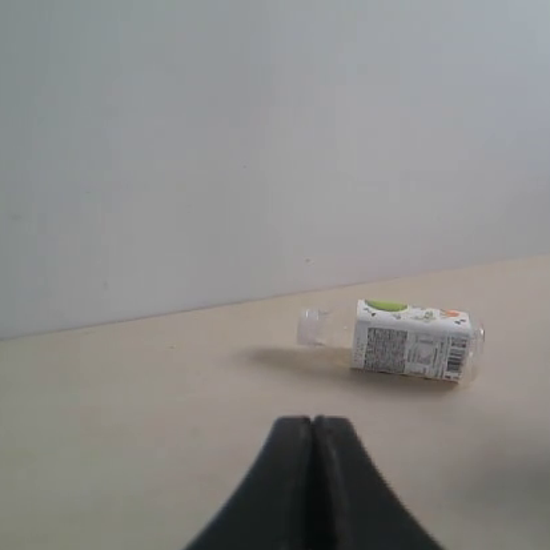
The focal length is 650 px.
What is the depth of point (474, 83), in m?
0.830
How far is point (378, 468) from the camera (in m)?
0.510
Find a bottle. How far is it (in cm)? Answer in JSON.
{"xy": [389, 338], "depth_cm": 62.6}
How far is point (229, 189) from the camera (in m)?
0.715
